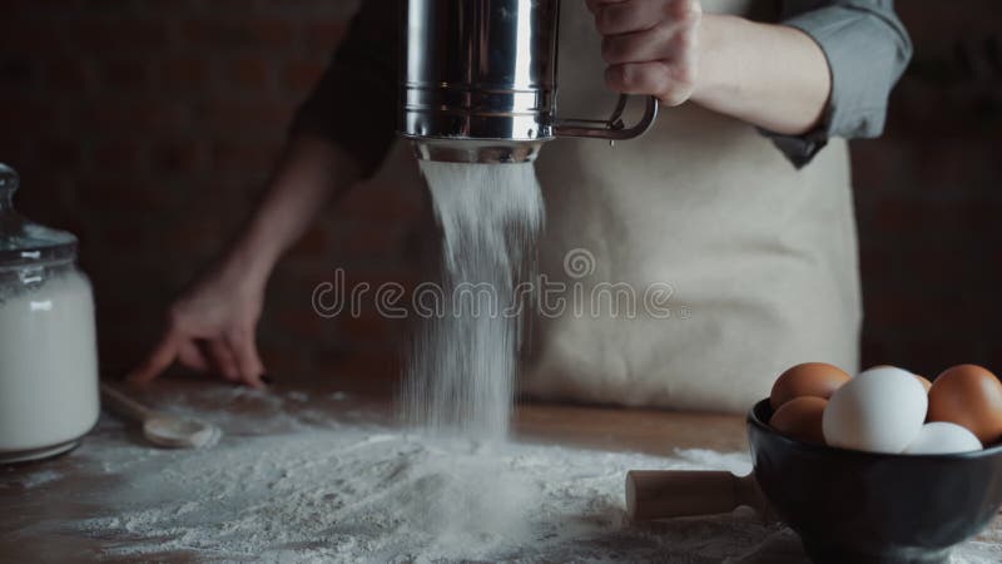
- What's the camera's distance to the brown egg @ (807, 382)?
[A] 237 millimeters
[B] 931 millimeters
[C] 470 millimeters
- B
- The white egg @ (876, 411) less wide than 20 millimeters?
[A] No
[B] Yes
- A
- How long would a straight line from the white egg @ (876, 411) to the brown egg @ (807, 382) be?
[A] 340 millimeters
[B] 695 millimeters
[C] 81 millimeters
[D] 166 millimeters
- C
